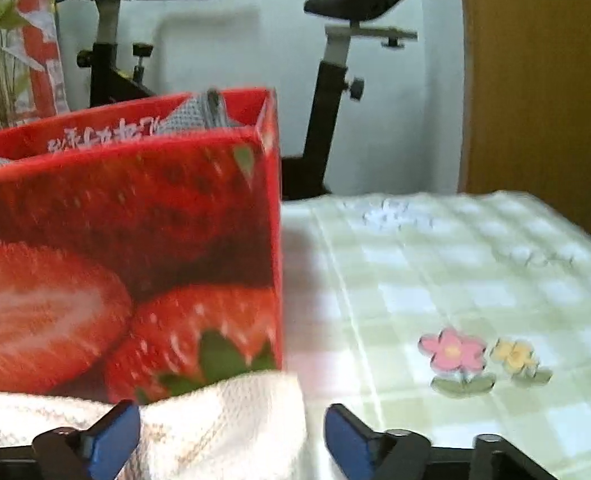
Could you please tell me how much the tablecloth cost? I'm sorry, but I can't tell the tablecloth's price from this photo.
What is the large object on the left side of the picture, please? It is a red box with pictures of strawberries on it.
Determine whether point (451, 4) or the box at pixel (73, 269) is closer to the camera. the box at pixel (73, 269)
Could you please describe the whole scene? A red box with a strawberry print stands on a surface covered by a pale green and white checked cloth with flower designs, and a cream-coloured cloth lies in front of it. Two gripper fingers with blue pads show at the bottom edge. Behind are a pale wall, a dark-framed piece of equipment and a brown panel on the right.
